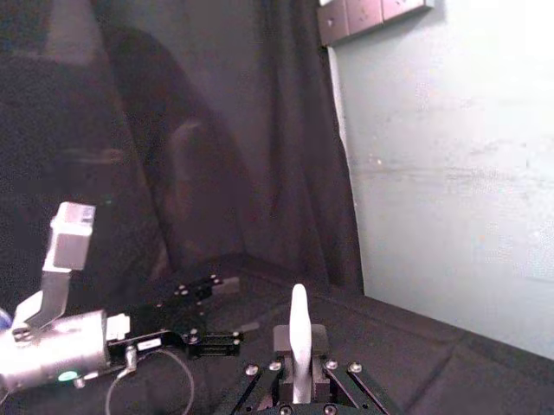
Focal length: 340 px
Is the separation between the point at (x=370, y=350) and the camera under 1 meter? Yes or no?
yes
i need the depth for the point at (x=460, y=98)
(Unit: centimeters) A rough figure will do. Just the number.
66
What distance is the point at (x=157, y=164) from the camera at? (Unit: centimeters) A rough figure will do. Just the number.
76
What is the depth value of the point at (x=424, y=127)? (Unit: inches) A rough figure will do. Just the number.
29
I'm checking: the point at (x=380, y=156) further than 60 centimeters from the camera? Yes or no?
yes
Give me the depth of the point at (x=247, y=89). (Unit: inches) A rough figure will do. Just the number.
32
